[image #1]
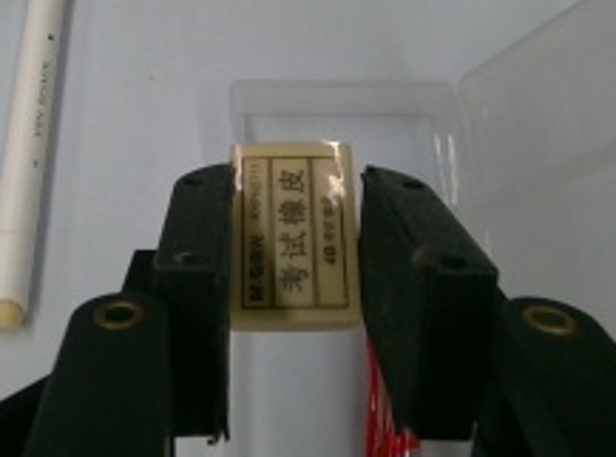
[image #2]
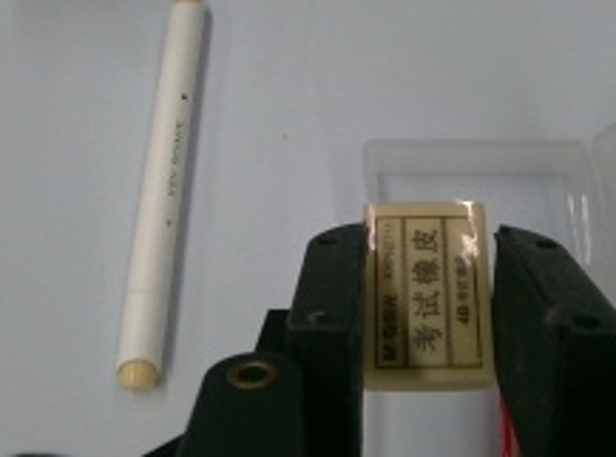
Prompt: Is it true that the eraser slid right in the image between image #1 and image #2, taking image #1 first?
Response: yes

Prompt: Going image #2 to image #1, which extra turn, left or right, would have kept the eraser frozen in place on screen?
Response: left

